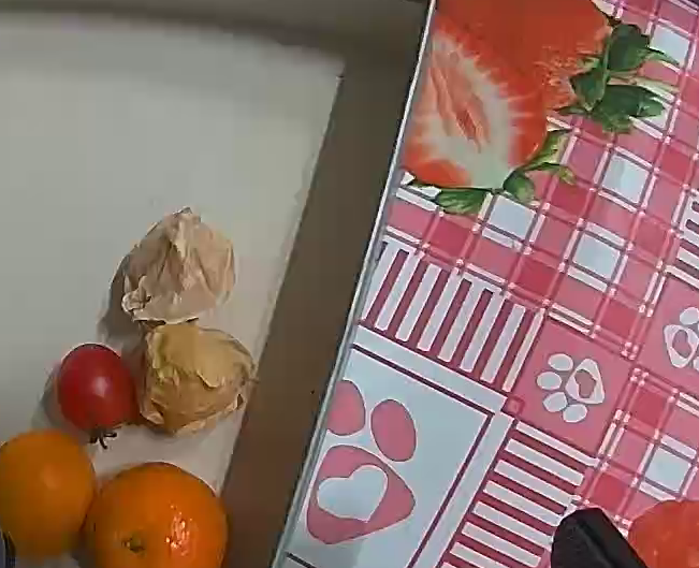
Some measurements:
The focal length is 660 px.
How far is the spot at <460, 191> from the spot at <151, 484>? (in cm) Close to 11.8 centimeters.
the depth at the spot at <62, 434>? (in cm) About 16.9 centimeters.
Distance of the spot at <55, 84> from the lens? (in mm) 210 millimeters.
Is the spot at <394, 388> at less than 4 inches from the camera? nope
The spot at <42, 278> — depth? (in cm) Depth: 19.7 centimeters.
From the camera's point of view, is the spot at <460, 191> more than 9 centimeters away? yep
